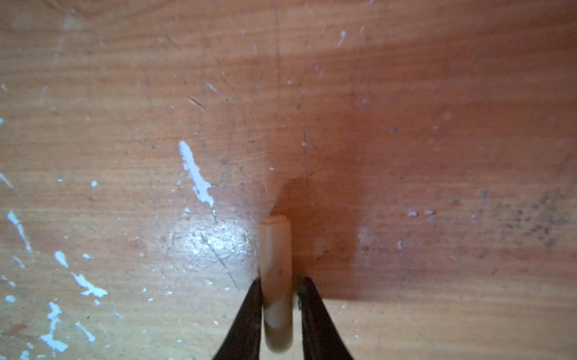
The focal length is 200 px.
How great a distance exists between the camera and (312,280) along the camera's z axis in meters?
0.09

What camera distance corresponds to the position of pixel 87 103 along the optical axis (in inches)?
3.28

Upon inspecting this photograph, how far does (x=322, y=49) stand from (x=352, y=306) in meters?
0.11

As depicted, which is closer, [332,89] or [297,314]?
[332,89]

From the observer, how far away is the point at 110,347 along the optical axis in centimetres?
12.0

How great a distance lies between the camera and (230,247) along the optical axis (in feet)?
0.31

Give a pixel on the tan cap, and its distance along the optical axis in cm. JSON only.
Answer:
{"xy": [275, 250], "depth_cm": 8.1}

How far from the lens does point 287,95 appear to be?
0.248ft

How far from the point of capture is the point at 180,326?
0.363 feet

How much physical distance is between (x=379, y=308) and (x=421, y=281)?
23 millimetres

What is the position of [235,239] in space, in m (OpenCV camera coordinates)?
(-0.021, 0.028, 0.093)

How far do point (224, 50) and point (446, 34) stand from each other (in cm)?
7.6

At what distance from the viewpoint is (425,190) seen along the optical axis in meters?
0.08

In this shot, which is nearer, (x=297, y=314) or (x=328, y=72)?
(x=328, y=72)

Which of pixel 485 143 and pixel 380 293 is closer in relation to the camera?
pixel 485 143

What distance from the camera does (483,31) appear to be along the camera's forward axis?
0.07m

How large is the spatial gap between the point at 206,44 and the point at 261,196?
0.190 ft

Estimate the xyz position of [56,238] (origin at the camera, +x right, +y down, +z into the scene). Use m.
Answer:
(-0.115, 0.031, 0.103)
